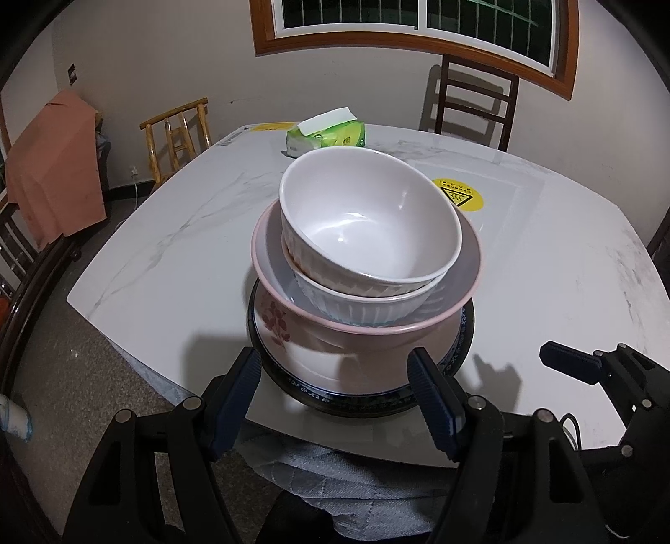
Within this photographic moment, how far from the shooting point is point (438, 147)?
1.637 feet

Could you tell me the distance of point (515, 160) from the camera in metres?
0.494

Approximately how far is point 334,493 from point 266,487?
587 millimetres

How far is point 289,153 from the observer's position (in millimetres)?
463

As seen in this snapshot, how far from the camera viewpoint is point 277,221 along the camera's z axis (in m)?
0.178

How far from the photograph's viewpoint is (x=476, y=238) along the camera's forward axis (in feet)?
0.501

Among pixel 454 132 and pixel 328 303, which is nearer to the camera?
pixel 328 303

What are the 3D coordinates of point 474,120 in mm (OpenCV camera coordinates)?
(665, -776, 899)

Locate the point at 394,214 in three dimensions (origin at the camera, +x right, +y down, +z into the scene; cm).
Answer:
(4.8, -5.6, 19.4)

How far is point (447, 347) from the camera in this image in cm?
16.9

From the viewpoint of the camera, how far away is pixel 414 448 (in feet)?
0.530

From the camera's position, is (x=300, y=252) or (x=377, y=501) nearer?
(x=300, y=252)

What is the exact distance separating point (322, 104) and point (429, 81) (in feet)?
1.696

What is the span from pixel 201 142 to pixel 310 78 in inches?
28.44

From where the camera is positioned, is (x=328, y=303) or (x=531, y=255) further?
(x=531, y=255)

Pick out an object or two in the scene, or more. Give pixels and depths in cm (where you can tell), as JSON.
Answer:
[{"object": "pink bowl", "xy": [348, 335], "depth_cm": 12.1}, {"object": "dark blue-patterned plate", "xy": [461, 347], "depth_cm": 18.4}, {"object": "flowered plate", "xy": [277, 327], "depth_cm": 20.4}, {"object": "yellow warning sticker", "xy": [459, 195], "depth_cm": 36.8}, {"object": "white marble table", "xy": [565, 272]}, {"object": "green tissue pack", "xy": [327, 134], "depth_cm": 40.7}]

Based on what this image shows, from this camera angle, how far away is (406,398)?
0.160 m

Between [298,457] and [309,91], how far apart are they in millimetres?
1327
